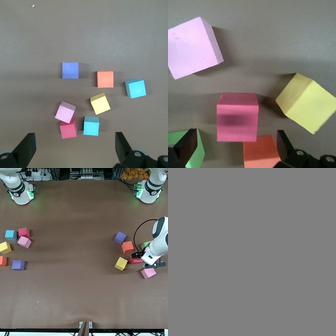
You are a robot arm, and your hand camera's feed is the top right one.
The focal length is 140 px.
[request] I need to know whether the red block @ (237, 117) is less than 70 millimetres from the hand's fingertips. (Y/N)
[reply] Y
